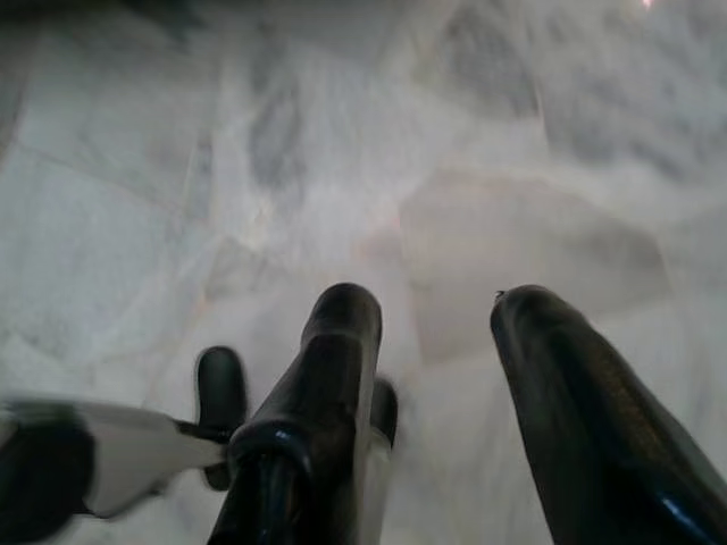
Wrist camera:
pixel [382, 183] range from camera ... 642 millimetres
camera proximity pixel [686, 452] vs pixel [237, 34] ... pixel [686, 452]
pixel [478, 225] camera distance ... 622 millimetres
